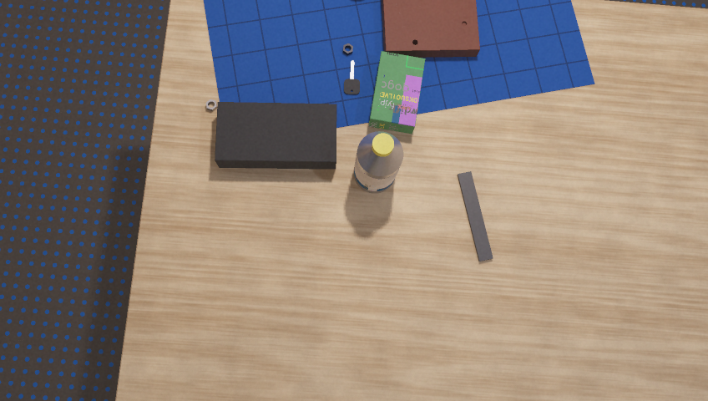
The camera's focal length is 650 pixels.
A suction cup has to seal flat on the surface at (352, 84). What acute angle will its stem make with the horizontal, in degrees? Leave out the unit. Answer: 90
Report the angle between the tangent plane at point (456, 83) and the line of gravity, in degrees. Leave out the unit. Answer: 90
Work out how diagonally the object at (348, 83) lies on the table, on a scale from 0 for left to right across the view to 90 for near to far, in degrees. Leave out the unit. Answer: 88
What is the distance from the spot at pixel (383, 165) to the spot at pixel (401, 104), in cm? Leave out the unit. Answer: 15.7
